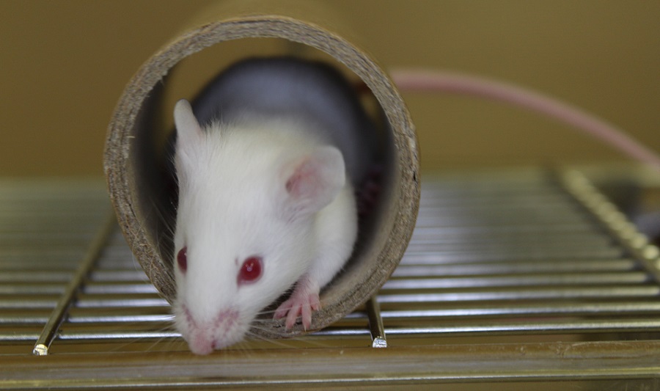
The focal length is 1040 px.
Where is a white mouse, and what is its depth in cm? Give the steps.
Location: (263, 194)
Edge pixels: (217, 348), (301, 60)
Apparent size = √((301 - 217)² + (348 - 60)²) = 300 px
Actual size ≈ 5.0 cm
Distance = focal length · actual size / apparent size = 1040 · 5.0 / 300 = 17.3 cm
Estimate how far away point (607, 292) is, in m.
0.19
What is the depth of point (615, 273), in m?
0.20
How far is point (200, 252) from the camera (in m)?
0.16
